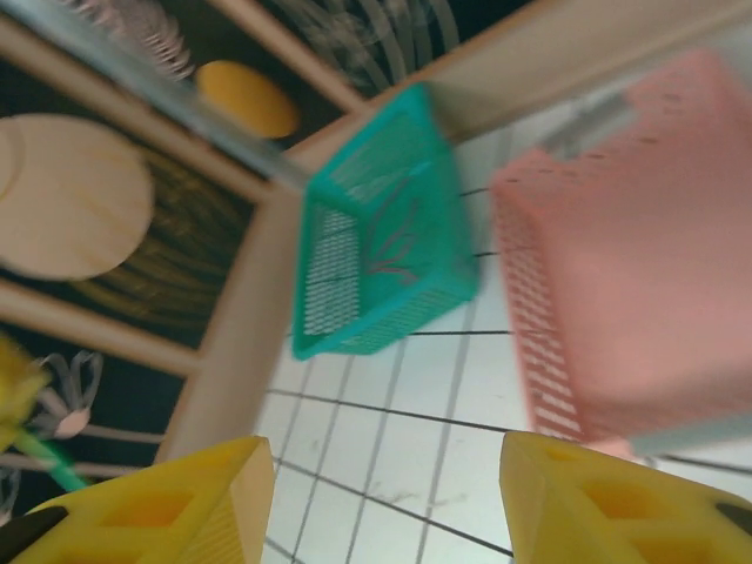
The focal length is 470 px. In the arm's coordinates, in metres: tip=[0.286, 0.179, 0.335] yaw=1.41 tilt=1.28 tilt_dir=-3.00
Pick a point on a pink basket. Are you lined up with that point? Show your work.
Pink basket: at (625, 240)
Where the gripper would land if lowered straight down: below the picture
Gap right in the picture ≈ 0.013 m
Gap up in the picture ≈ 0.272 m
Picture right, in the arm's axes = (cos(yaw), sin(yaw)) = (cos(1.41), sin(1.41)) = (0.160, 0.987)
Picture up, in the arm's axes = (-sin(yaw), cos(yaw)) = (-0.987, 0.160)
Move = gap right × picture right + gap up × picture up = 0.013 × (0.160, 0.987) + 0.272 × (-0.987, 0.160) = (-0.266, 0.056) m
Goal = tip + move = (0.286, 0.179) + (-0.266, 0.056) = (0.020, 0.235) m
Length of the move = √((-0.266)² + 0.056²) = 0.272 m
Lined up (within 0.02 m)? 0.272 ≥ 0.02, so no
